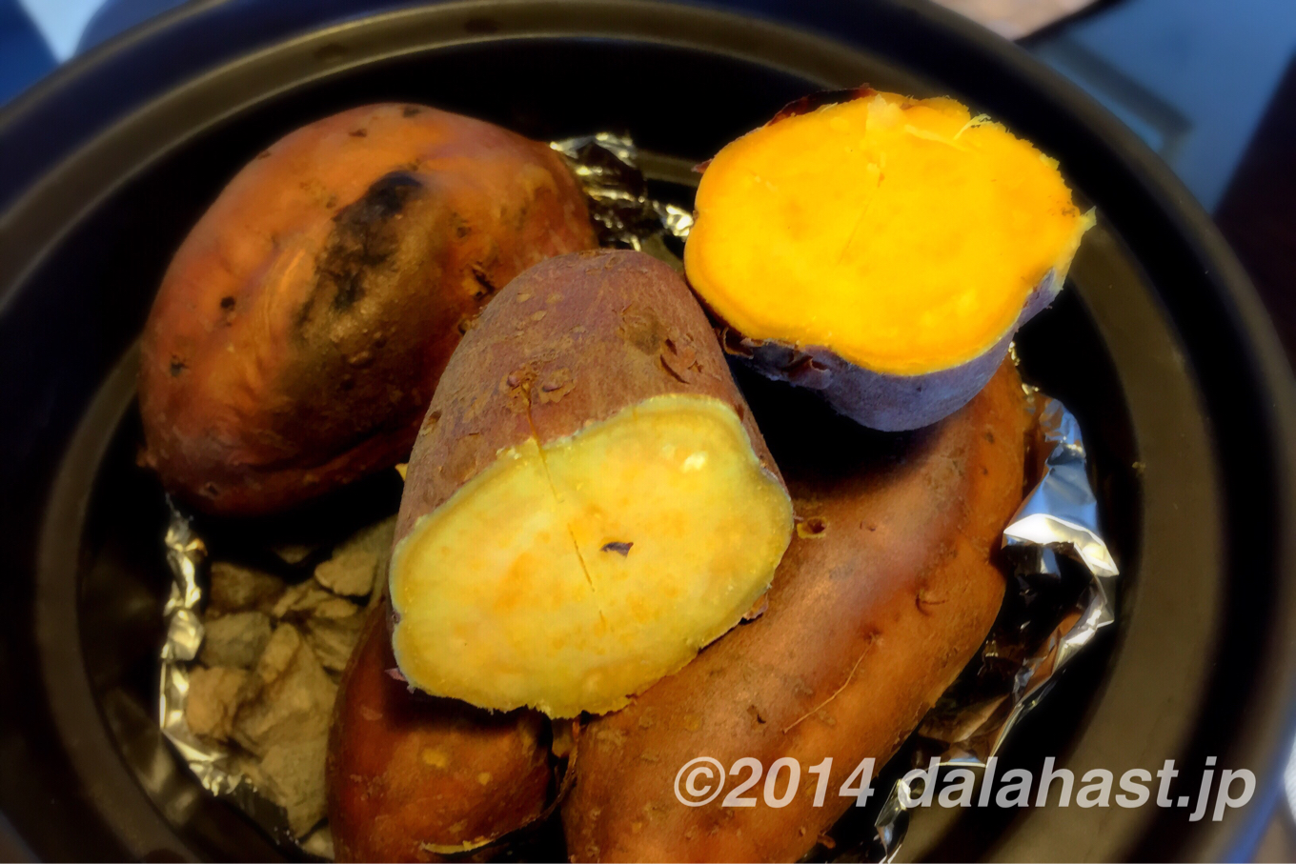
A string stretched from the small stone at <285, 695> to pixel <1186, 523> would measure 16.7 cm.
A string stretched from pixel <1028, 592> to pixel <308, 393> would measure 13.0 cm.
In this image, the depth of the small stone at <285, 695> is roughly 20.3 cm.
